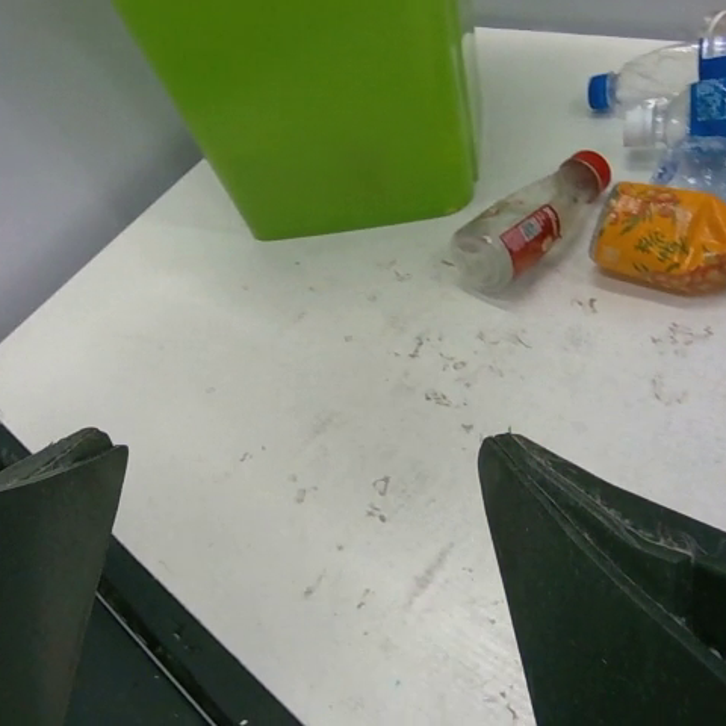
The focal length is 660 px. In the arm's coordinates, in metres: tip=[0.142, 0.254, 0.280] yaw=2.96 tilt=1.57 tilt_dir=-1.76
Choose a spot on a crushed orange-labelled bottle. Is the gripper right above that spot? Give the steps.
Crushed orange-labelled bottle: pixel (675, 242)
Spot straight below the gripper: (480, 711)
Offset right in the image ~ 0.183 m
Offset up in the image ~ 0.264 m
Image right, in the arm's axes = (cos(yaw), sin(yaw)) = (cos(2.96), sin(2.96)) = (-0.984, 0.181)
Image up, in the arm's axes = (-sin(yaw), cos(yaw)) = (-0.181, -0.984)
Move = offset right * image right + offset up * image up = 0.183 * (-0.984, 0.181) + 0.264 * (-0.181, -0.984) = (-0.228, -0.227) m
Target = tip + move = (0.142, 0.254) + (-0.228, -0.227) = (-0.086, 0.027) m
Distance to move = sqrt((-0.228)**2 + (-0.227)**2) = 0.322 m
Lined up (within 0.02 m)? 0.322 >= 0.02, so no
